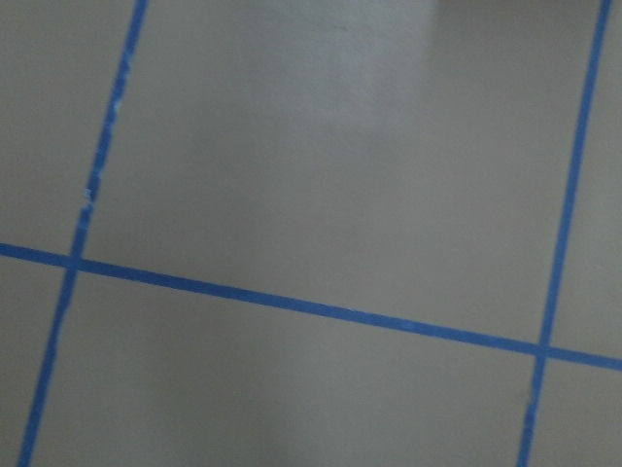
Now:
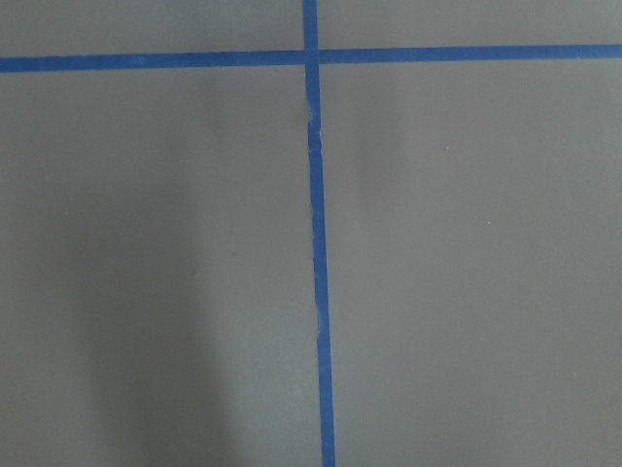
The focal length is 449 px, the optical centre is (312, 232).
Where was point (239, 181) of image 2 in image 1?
[462, 440]
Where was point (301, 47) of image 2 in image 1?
[536, 341]
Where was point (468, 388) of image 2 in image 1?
out of view
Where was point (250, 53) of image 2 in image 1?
[494, 337]
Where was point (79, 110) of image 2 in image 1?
[351, 354]
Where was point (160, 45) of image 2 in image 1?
[427, 316]
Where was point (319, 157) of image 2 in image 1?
[530, 433]
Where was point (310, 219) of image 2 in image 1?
out of view
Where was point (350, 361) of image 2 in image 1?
out of view
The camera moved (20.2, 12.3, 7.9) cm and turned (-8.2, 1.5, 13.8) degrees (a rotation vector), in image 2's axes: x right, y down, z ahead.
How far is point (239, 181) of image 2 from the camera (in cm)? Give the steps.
Match in image 1: (462, 440)
Lens distortion: small
Corrected for the turn = (462, 440) rotated by (8.2, -1.5, -13.8) degrees = (478, 328)
Shift in x = 478 - 239 = 239 px
Pixels from centre = 478 - 312 = 166 px
Depth = (focal length * move right - pixels from centre * move ahead) / shift = (449 * 20.2 - 166 * 7.9) / 239 = (9069.8 - 1311.4) / 239 = 7758.4 / 239 = 32.5 cm
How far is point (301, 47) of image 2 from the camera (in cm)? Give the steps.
Match in image 1: (536, 341)
Lens distortion: small
Corrected for the turn = (536, 341) rotated by (8.2, -1.5, -13.8) degrees = (530, 221)
Shift in x = 530 - 301 = 229 px
Pixels from centre = 530 - 312 = 218 px
Depth = (focal length * move right - pixels from centre * move ahead) / shift = (449 * 20.2 - 218 * 7.9) / 229 = (9069.8 - 1722.2) / 229 = 7347.6 / 229 = 32.1 cm
